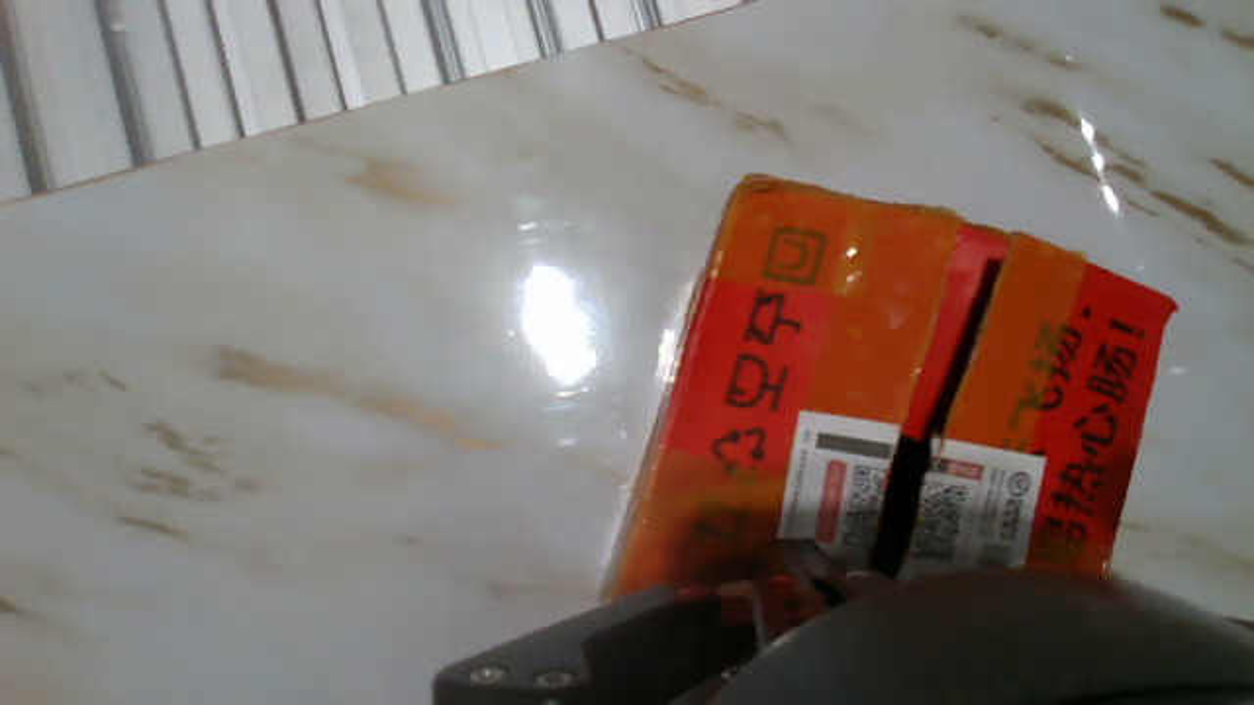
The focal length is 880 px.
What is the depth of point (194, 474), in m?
0.370
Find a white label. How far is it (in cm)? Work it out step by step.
Position in the image: (843, 447)
Edge pixels: (789, 478), (883, 499)
Size in pixels = sqrt((883 - 789)^2 + (499 - 478)^2) = 96 px
True size ≈ 2.5 cm
Depth = focal length * true size / size in pixels = 880 * 2.5 / 96 = 22.9 cm
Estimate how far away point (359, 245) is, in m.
0.380
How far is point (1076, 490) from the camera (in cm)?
23.6
